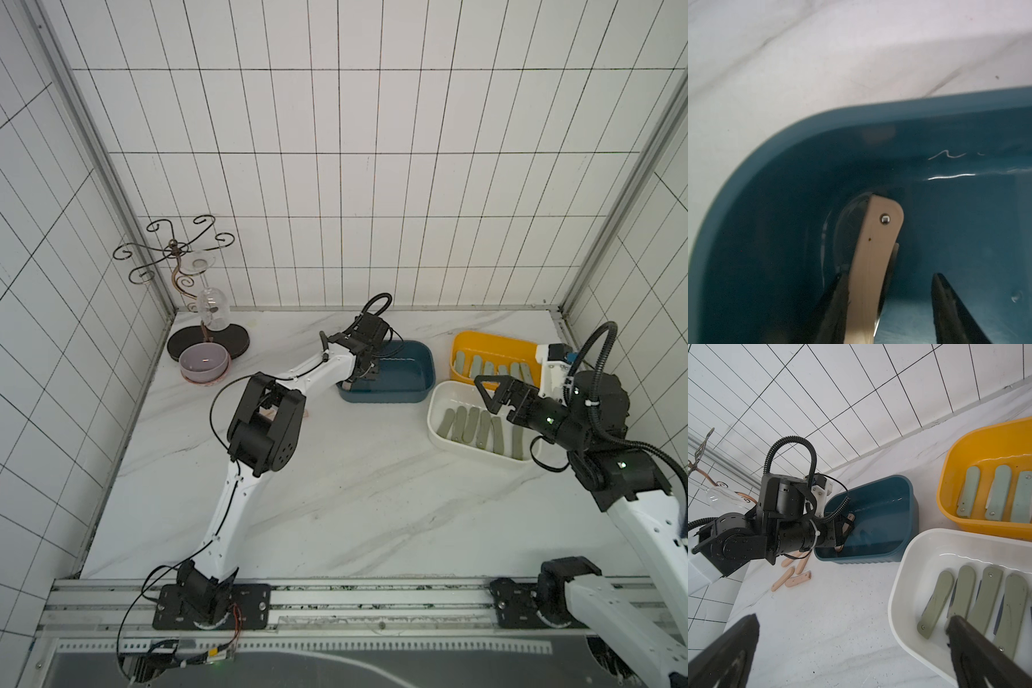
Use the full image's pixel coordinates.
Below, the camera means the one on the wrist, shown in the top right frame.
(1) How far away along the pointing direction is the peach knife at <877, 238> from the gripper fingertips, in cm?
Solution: 0.9 cm
